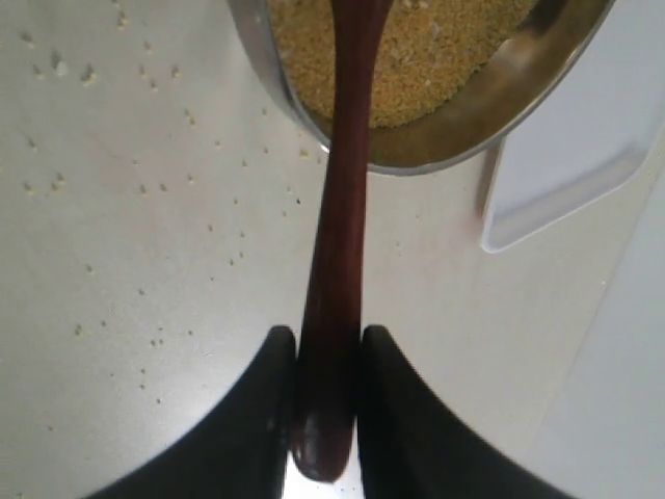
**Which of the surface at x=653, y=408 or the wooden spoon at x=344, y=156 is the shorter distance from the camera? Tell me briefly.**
The wooden spoon at x=344, y=156 is closest.

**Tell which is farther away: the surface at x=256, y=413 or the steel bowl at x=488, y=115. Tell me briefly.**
Looks like the steel bowl at x=488, y=115.

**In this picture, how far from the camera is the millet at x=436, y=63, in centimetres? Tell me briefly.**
17.5cm.

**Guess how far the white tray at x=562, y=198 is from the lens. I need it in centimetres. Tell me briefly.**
Its depth is about 38.8cm.

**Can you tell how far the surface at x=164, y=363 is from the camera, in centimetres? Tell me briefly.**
It's 24.3cm away.

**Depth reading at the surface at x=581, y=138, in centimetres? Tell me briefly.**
About 35.8cm from the camera.

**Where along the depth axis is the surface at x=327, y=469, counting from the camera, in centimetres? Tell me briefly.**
It's about 10.4cm away.

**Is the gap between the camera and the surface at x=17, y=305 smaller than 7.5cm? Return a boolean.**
False

